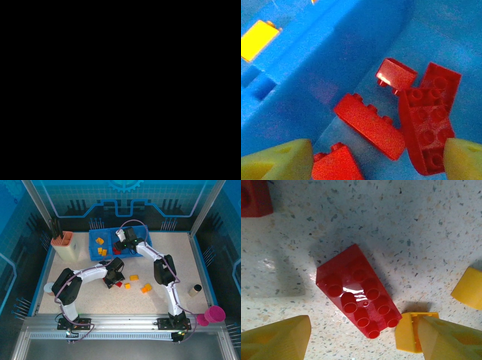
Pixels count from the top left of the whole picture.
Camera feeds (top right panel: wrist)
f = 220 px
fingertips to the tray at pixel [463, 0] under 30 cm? Yep.
